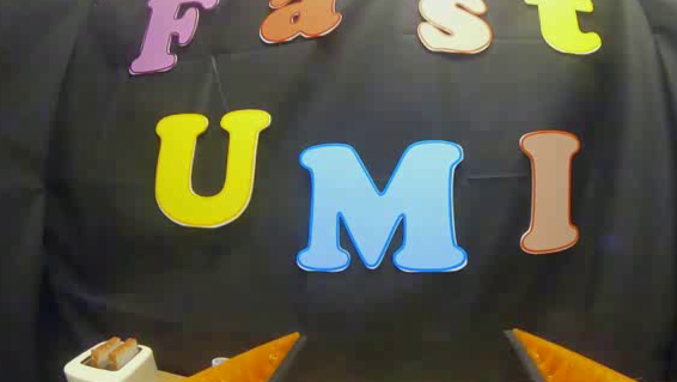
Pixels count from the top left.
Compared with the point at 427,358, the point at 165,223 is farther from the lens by 3.3 inches.
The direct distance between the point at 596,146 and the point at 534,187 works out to 5.1 inches.
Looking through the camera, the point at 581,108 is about 19.7 inches away.
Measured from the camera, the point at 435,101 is 21.0 inches away.
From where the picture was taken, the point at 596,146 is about 19.2 inches away.
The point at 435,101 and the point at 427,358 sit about 16.7 inches from each other.
